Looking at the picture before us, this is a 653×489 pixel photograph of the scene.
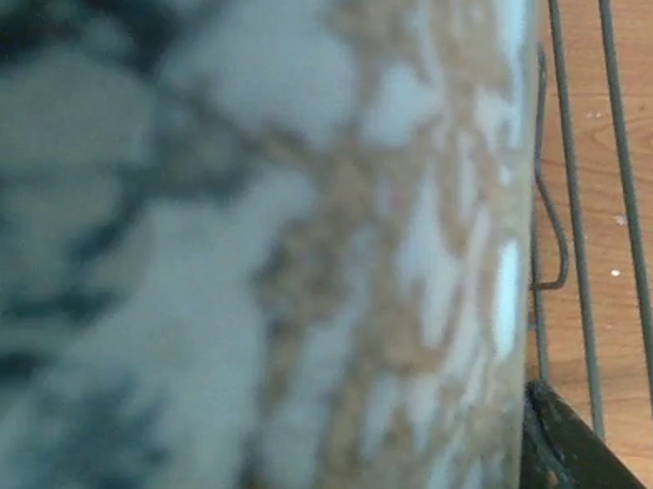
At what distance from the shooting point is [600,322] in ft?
0.874

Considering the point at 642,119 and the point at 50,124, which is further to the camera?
the point at 642,119

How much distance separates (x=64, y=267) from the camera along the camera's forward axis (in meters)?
0.051

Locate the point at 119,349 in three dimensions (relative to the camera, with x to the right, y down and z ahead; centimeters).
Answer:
(-1.6, 0.8, 5.3)

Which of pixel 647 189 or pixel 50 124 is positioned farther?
pixel 647 189

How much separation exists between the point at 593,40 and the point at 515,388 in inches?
9.90

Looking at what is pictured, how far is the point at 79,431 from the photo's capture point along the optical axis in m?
0.052

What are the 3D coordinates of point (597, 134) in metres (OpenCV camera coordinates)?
(0.120, -0.049, 0.277)

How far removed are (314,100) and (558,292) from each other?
23.4 cm

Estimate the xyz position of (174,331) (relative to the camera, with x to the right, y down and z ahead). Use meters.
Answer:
(-0.012, 0.007, 0.055)

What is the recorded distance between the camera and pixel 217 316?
0.057m

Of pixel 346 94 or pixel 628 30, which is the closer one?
pixel 346 94

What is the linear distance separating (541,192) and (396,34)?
0.731ft

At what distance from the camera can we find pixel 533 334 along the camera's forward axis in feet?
0.875

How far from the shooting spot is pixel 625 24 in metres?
0.284

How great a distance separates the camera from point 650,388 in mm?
263

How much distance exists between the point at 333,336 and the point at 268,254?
0.010 m

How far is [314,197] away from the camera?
6.0 centimetres

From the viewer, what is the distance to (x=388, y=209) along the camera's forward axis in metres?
0.064

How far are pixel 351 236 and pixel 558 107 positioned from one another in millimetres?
246
